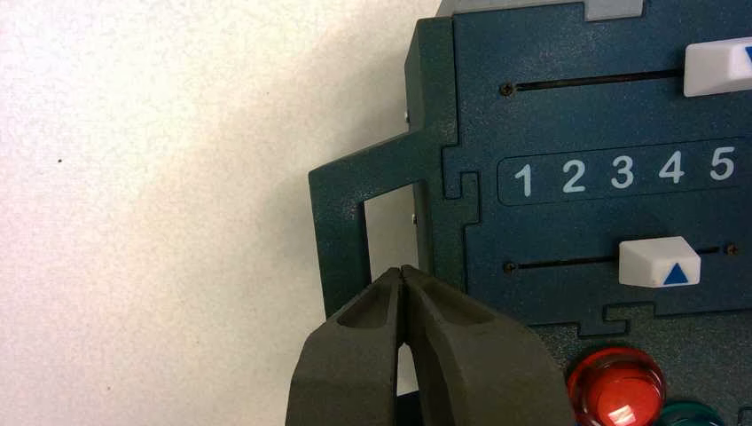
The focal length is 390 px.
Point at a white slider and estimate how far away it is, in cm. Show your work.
Pixel: (661, 262)
Endpoints: (657, 237), (661, 287)
Span in the image = √((661 - 657)² + (287 - 237)²) = 50 px
Actual span ≈ 1.5 cm
Depth = focal length · actual span / span in the image = 390 · 1.5 / 50 = 11.7 cm
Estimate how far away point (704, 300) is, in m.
0.12
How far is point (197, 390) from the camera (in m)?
0.23
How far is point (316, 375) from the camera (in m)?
0.07
